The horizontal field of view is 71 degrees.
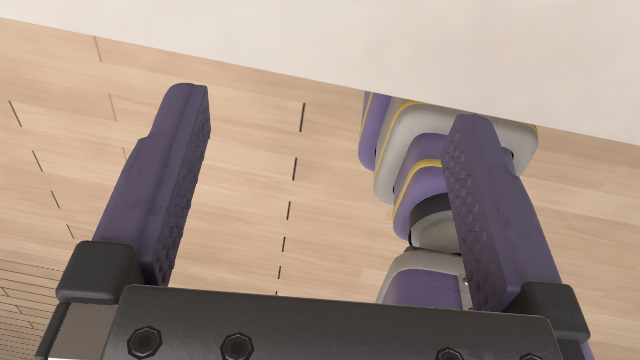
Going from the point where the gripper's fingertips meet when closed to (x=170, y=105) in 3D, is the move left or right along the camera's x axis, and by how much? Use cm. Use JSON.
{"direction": "left", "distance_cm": 4.1}

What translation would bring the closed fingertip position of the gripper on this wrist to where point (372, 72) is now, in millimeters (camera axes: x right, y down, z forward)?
(41, -74, 251)

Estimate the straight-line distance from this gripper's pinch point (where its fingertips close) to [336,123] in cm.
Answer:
129.1

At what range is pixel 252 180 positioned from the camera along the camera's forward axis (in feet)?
5.451

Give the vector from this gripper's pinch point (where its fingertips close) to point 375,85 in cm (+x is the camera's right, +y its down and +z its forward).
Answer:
(4.5, -6.5, 26.0)

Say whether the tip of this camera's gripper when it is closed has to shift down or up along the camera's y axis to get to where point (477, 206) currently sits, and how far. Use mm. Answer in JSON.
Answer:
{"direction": "down", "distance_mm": 23}

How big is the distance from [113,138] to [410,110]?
131.7 centimetres

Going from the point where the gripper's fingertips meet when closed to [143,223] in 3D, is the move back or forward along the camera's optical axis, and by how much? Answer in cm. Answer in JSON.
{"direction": "back", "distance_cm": 4.1}

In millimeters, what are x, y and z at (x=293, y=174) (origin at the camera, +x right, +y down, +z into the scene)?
(-95, -20, 1607)

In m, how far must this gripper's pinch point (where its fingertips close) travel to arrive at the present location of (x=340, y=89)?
1.211

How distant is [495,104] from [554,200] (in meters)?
1.319

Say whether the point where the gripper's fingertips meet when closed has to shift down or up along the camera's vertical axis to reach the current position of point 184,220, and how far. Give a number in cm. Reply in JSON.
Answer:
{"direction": "down", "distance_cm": 2.7}

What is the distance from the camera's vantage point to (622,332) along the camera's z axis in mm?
2094

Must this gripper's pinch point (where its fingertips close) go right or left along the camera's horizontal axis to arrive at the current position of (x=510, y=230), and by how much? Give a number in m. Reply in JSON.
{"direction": "right", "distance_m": 0.038}

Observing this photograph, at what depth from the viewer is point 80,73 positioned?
1.401 m

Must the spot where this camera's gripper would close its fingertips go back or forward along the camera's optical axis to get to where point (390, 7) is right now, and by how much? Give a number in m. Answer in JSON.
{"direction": "forward", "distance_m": 0.208}

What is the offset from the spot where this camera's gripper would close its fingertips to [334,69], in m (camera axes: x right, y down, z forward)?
(0.009, -0.078, 0.254)

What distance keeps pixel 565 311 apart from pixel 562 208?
166.8cm

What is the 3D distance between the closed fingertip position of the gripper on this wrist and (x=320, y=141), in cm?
134.9

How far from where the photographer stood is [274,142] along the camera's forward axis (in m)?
1.505
